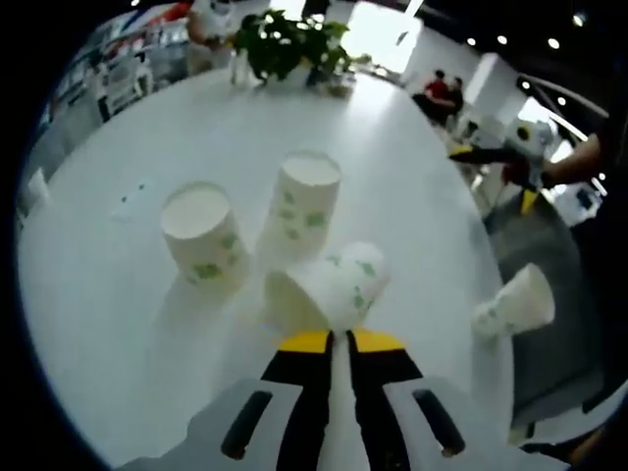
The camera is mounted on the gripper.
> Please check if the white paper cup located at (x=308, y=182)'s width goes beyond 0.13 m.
no
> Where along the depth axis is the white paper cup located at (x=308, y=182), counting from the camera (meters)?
0.152 m
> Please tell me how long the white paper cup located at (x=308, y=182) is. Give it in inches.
3.9 in
